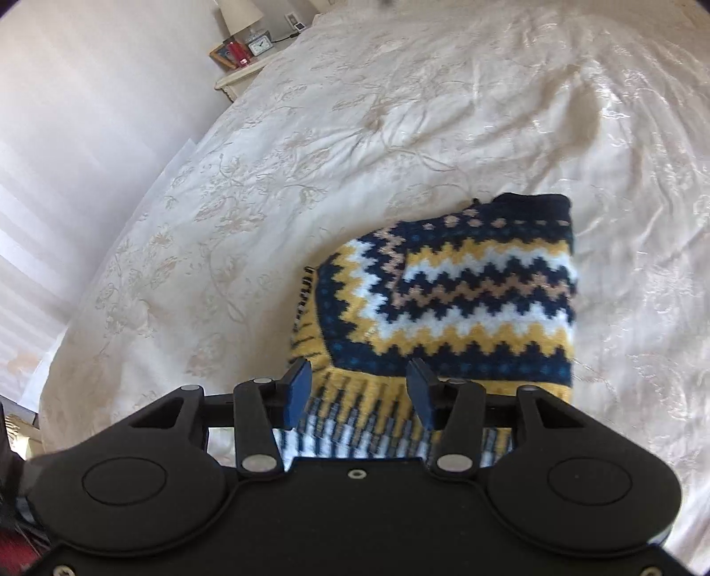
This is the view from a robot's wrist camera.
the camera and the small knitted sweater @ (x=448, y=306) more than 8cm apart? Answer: yep
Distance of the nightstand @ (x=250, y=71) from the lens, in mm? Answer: Estimated at 1248mm.
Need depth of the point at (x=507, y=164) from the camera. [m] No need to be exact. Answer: Estimated at 0.29m.
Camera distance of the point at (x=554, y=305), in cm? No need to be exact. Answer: Looks like 18cm.
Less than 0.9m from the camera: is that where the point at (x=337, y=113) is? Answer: yep
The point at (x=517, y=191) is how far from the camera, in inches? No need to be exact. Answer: Roughly 11in.
